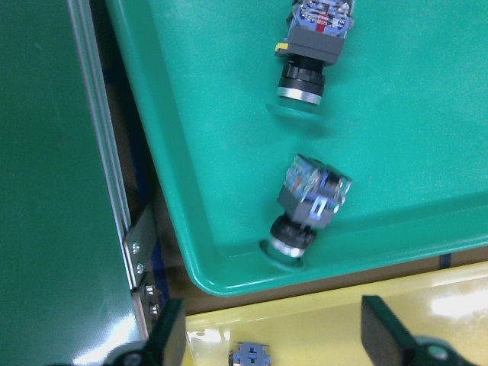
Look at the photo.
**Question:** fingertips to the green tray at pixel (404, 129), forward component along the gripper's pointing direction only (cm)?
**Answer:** 10.7 cm from the fingertips.

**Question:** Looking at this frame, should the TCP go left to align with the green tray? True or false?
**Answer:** false

